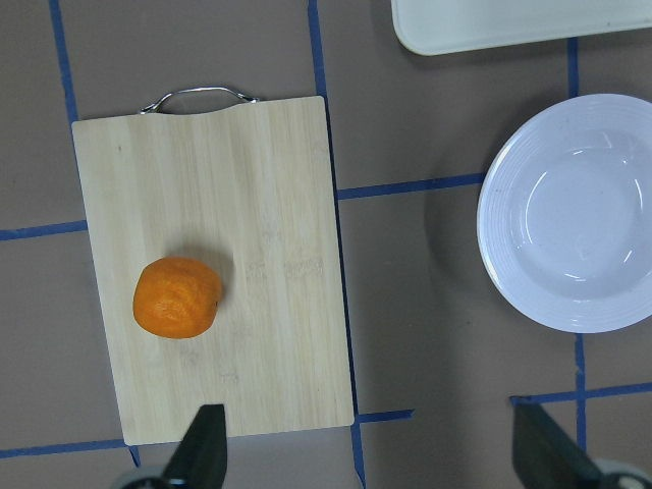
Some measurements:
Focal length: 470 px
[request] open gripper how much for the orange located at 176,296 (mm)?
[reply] To grasp the orange located at 176,296, the gripper must open about 71 millimetres.
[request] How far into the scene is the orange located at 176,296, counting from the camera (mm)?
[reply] The distance between the camera and the orange located at 176,296 comes out to 402 millimetres.
